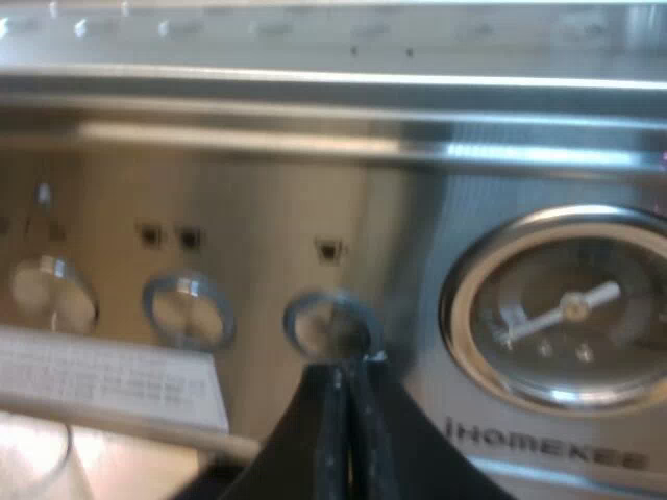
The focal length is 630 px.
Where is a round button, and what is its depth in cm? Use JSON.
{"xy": [328, 322], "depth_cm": 12.7}
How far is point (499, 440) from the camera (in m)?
0.135
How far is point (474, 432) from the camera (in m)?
0.136
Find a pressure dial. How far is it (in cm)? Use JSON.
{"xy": [563, 311], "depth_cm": 11.6}
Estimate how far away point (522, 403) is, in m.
0.128
